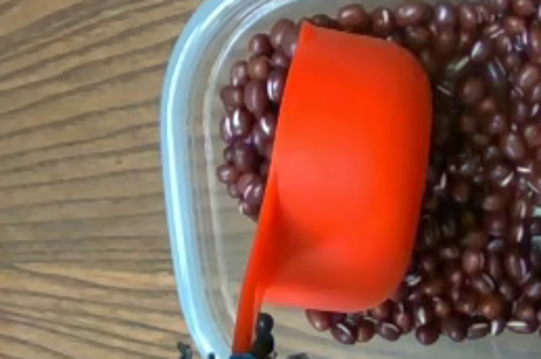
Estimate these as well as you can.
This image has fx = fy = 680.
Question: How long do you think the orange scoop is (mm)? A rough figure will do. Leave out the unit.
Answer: 58

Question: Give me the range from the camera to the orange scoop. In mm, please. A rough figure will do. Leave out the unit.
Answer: 133

